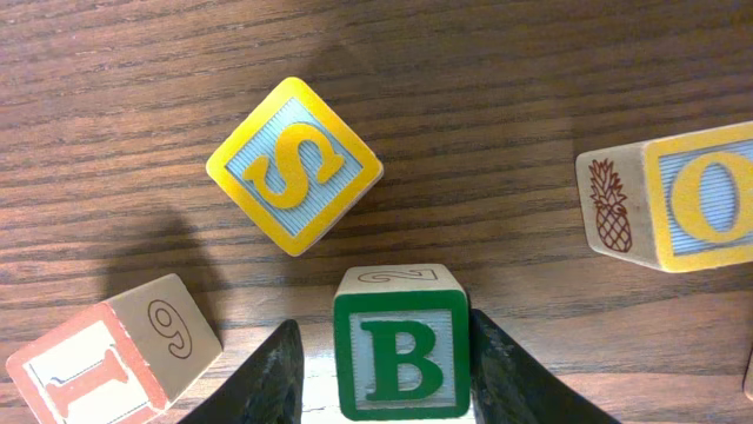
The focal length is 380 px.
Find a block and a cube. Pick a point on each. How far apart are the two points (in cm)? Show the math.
Block: at (294, 165), depth ≈ 8.3 cm
Cube: at (401, 302), depth ≈ 8.3 cm
Offset in the image plane ≈ 3.8 cm
Depth offset = 8.3 − 8.3 = 0.0 cm
Straight-line distance = √(offset in the image plane² + depth offset²) = √(3.8² + 0.0²) = 3.8 cm
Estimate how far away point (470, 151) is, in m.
0.112
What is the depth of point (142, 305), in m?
0.097
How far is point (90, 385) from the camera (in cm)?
8.7
